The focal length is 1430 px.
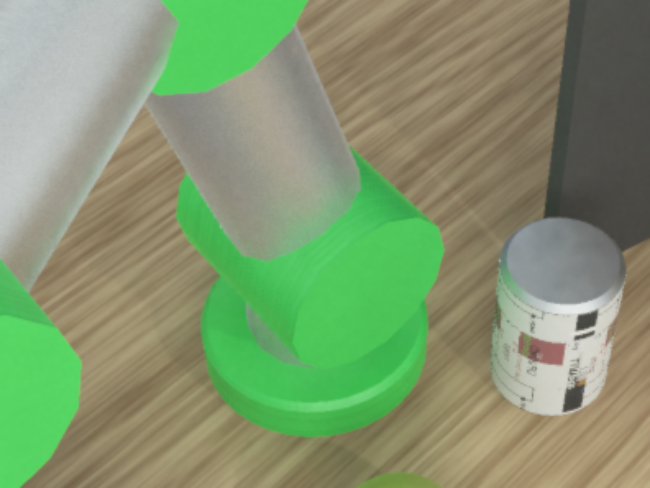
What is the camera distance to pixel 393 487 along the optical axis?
2.537 feet

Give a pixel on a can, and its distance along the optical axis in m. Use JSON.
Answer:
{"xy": [555, 314], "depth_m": 0.800}

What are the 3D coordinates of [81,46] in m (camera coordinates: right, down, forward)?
(-0.091, -0.074, 0.544)

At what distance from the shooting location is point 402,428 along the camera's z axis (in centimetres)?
88.0

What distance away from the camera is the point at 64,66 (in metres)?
0.538

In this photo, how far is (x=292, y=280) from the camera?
77.5 cm

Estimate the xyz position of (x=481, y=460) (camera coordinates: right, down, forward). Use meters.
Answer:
(0.095, 0.132, 0.862)

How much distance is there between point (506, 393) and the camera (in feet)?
2.892

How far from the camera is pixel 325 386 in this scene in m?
0.860

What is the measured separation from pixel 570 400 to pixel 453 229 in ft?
0.561

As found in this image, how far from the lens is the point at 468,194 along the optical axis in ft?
3.299

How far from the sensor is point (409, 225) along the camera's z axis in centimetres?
78.8
